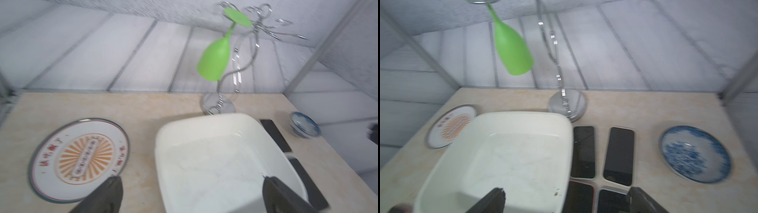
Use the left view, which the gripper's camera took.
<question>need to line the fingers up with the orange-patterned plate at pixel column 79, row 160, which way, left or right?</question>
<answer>left</answer>
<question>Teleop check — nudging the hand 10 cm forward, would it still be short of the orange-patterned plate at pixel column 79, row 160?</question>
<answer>yes</answer>
